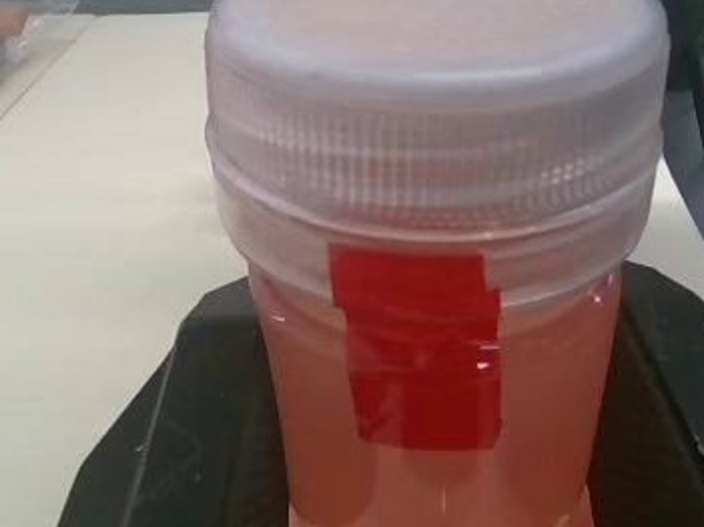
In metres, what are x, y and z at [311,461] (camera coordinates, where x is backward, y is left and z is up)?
(-0.070, 0.004, -0.017)

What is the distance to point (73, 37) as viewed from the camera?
57.6 cm

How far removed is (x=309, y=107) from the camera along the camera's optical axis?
0.052 m

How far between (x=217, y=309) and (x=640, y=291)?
0.039 m

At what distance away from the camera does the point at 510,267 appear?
2.18 inches

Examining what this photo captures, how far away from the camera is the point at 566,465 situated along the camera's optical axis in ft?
0.240

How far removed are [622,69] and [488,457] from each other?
0.108 ft

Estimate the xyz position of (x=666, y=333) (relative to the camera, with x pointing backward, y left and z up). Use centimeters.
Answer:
(-6.7, -2.6, -0.6)

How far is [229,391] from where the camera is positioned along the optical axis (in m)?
0.065

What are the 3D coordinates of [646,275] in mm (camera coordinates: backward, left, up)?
(-74, -27, -1)

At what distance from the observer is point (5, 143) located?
45.4cm

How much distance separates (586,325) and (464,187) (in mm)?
18

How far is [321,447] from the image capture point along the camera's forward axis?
68 millimetres

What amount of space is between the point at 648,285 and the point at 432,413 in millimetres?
25

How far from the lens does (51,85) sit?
1.686ft

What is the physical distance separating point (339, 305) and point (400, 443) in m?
0.014

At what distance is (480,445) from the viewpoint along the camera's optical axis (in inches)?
2.57
